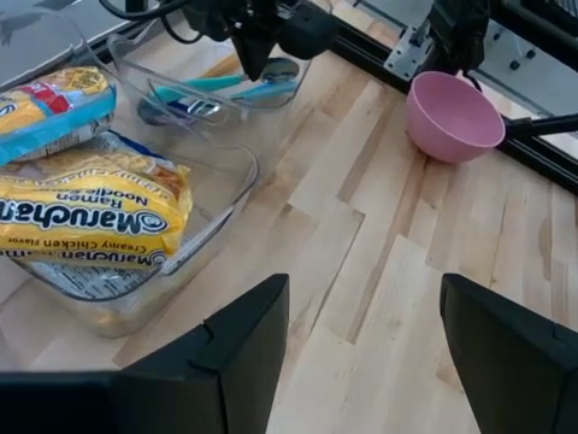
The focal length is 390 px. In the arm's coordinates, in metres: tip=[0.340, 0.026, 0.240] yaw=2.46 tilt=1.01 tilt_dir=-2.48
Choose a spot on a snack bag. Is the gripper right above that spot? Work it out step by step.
Snack bag: at (87, 206)
Where the gripper would land: (237, 423)
Gap right in the picture ≈ -0.127 m
Gap up in the picture ≈ 0.106 m
Picture right, in the arm's axes = (cos(yaw), sin(yaw)) = (cos(2.46), sin(2.46)) = (-0.777, 0.630)
Picture up, in the arm's axes = (-sin(yaw), cos(yaw)) = (-0.630, -0.777)
Move = gap right × picture right + gap up × picture up = -0.127 × (-0.777, 0.630) + 0.106 × (-0.630, -0.777) = (0.032, -0.162) m
New position = tip + move = (0.340, 0.026) + (0.032, -0.162) = (0.372, -0.136) m
Distance to move = √(0.032² + (-0.162)²) = 0.165 m
Lined up (within 0.02 m)? 0.165 ≥ 0.02, so no
